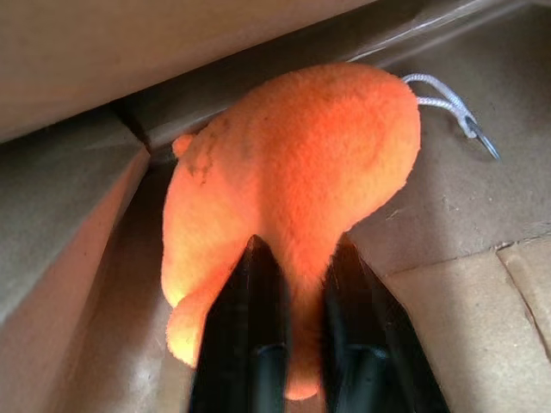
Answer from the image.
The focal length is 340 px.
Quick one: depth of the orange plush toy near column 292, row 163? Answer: Maybe 7.8 centimeters.
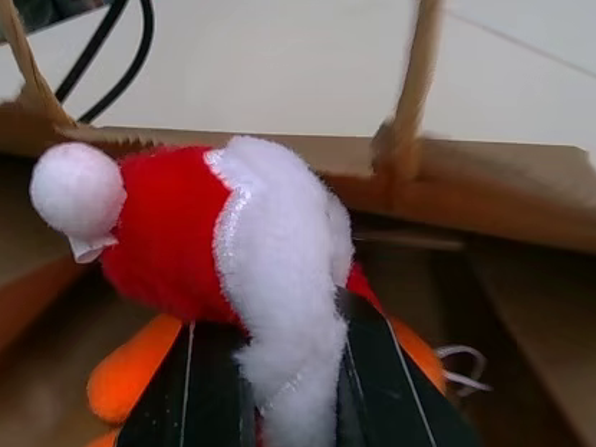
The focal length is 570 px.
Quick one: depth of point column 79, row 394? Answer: Maybe 18.8 centimeters.
